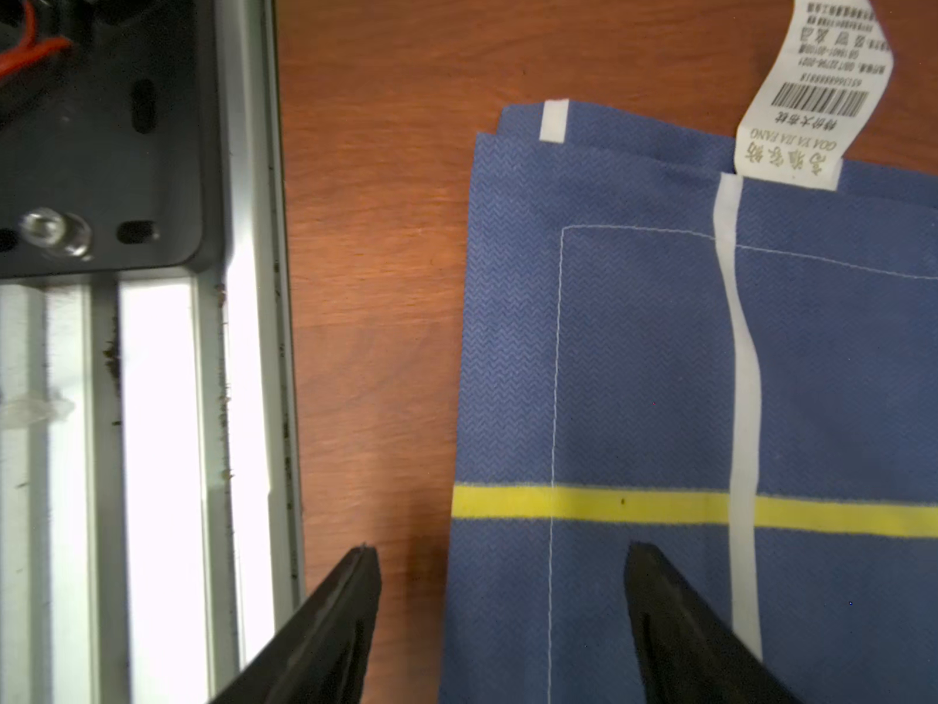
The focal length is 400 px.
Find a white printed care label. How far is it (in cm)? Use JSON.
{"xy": [811, 108], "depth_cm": 13.8}
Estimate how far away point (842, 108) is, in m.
0.138
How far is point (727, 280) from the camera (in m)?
0.135
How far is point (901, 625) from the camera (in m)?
0.132
